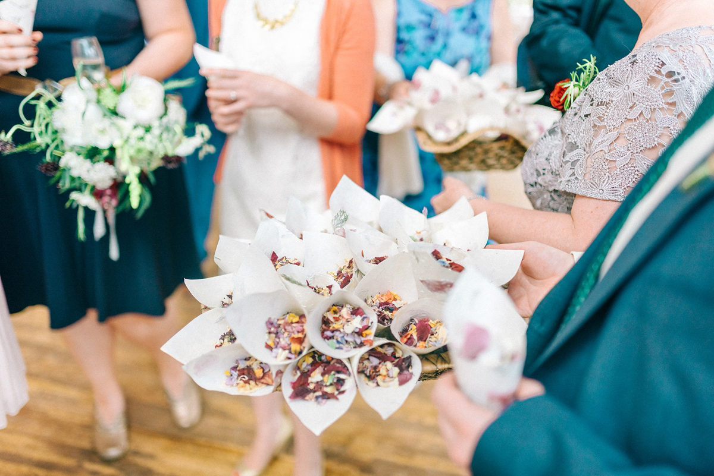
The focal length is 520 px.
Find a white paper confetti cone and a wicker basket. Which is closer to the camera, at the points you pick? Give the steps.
White paper confetti cone: pixel (485, 340), depth ≈ 46.7 cm
Wicker basket: pixel (475, 151), depth ≈ 119.0 cm
Depths: 46.7 < 119.0
Closer: white paper confetti cone
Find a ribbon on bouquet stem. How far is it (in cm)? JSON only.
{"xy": [103, 229], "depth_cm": 111.6}
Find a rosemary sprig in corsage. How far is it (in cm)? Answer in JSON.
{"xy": [574, 85], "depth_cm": 84.5}
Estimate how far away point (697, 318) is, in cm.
47.3
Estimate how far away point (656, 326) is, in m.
0.490
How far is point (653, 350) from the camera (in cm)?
49.2
